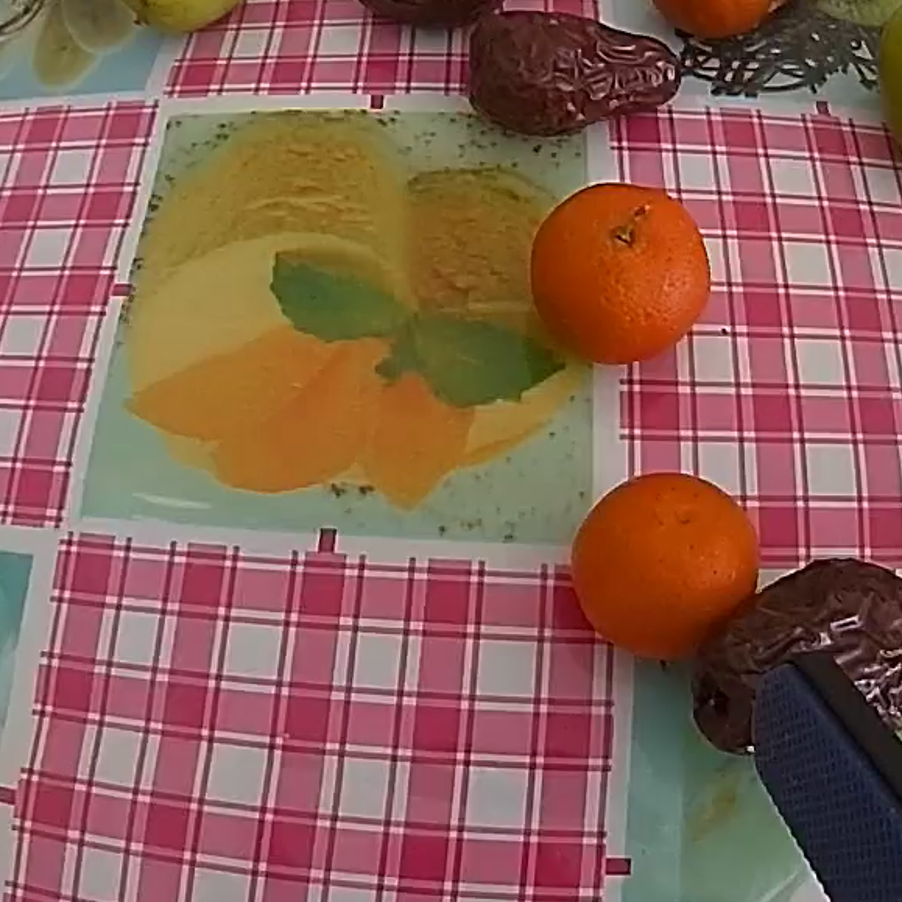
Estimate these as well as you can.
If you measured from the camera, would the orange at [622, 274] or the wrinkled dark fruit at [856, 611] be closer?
wrinkled dark fruit
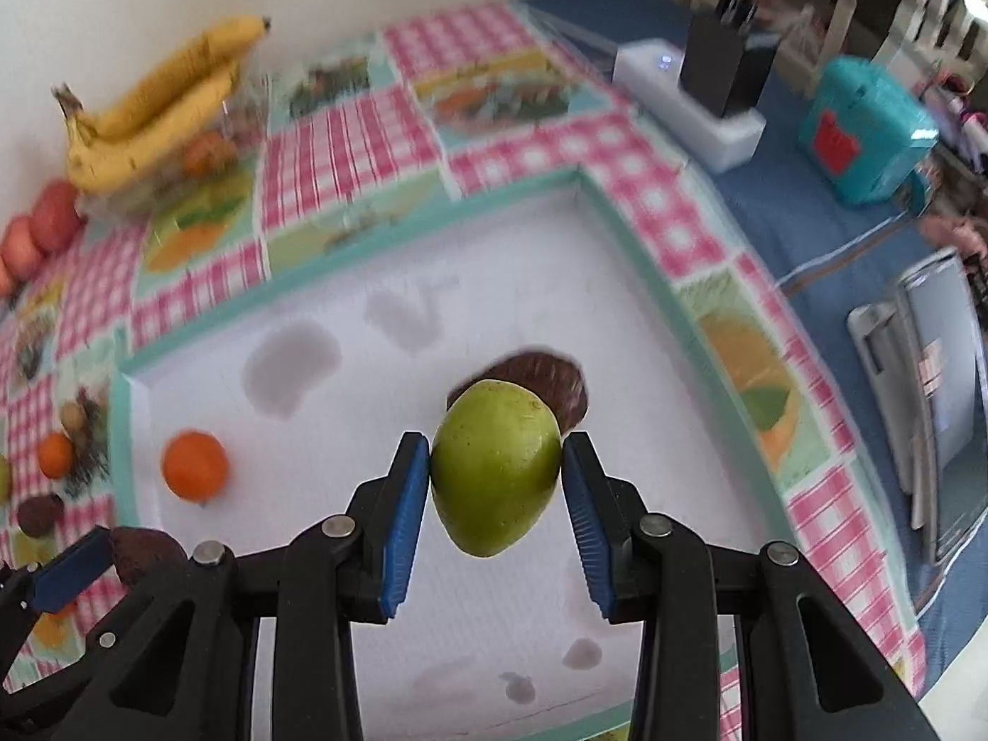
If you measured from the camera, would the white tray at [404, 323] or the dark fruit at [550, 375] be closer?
dark fruit
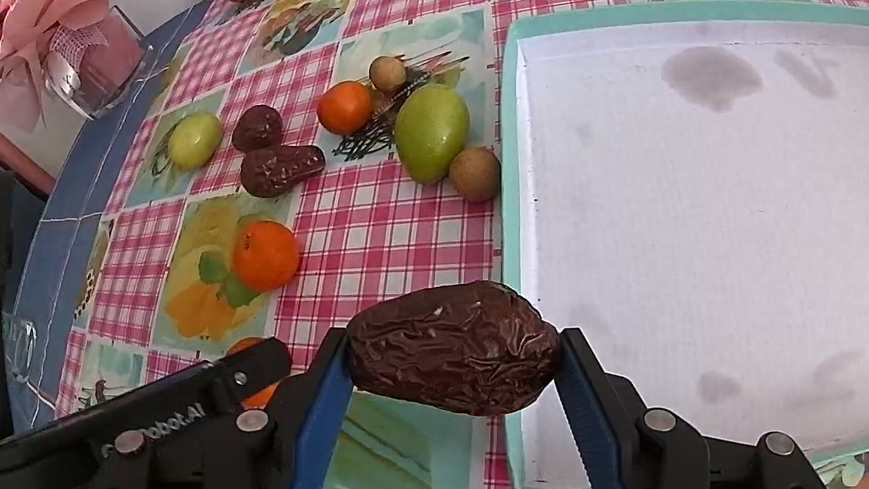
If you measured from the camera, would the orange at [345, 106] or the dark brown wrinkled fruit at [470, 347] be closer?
dark brown wrinkled fruit
